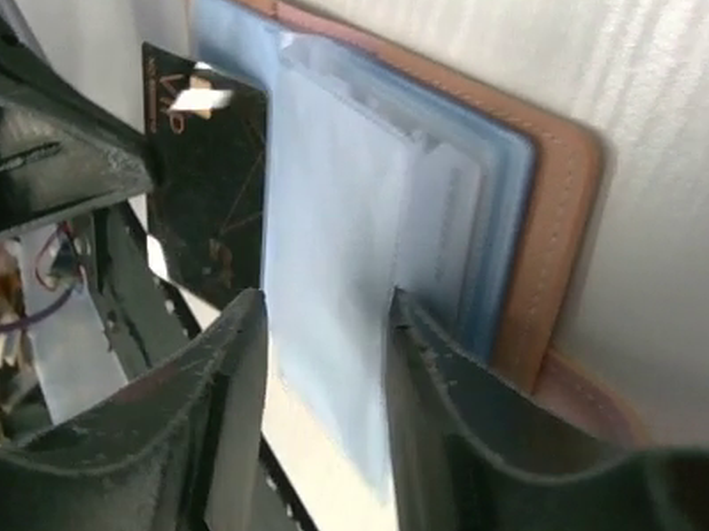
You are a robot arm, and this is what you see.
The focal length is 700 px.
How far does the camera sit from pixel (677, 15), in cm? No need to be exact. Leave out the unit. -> 9
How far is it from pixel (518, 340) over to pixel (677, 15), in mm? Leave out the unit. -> 62
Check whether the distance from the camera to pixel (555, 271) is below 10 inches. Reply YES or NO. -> YES
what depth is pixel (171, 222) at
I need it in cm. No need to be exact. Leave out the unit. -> 24
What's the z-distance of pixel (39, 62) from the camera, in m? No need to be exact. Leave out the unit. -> 0.24
